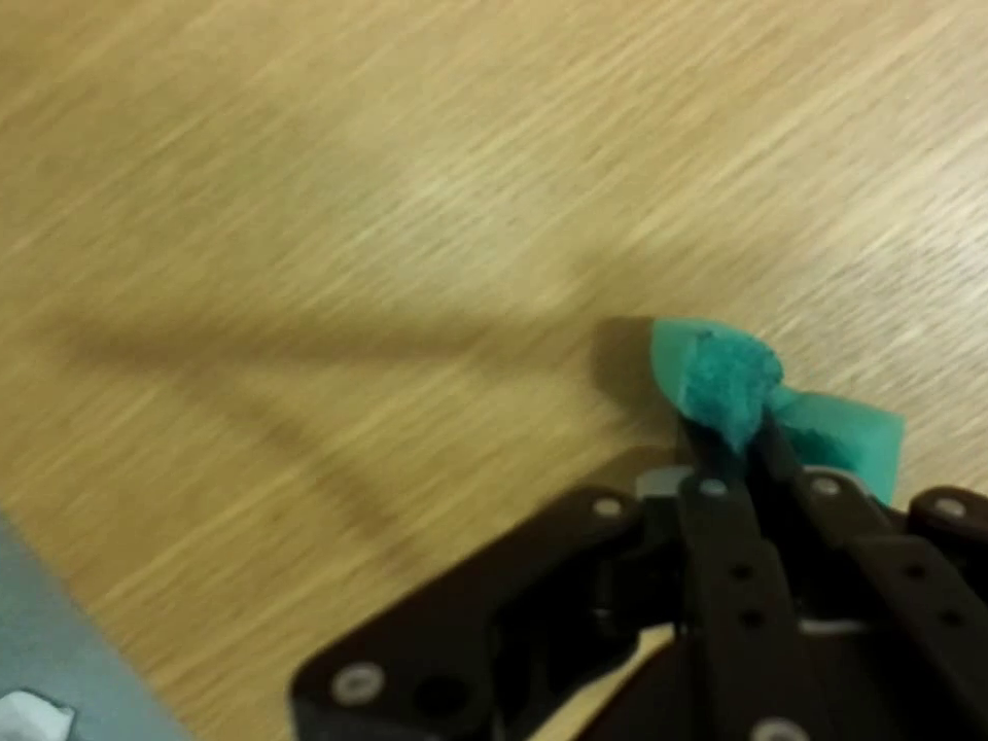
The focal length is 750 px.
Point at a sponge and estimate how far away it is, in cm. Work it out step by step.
Position in the image: (718, 372)
Edges: (652, 343), (896, 476)
Size in pixels = √((896 - 652)² + (476 - 343)²) = 278 px
Physical size ≈ 5.9 cm
Depth = focal length × physical size / size in pixels = 750 × 5.9 / 278 = 15.9 cm
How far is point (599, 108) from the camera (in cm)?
16.6
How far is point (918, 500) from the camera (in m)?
0.123
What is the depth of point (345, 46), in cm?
16.4
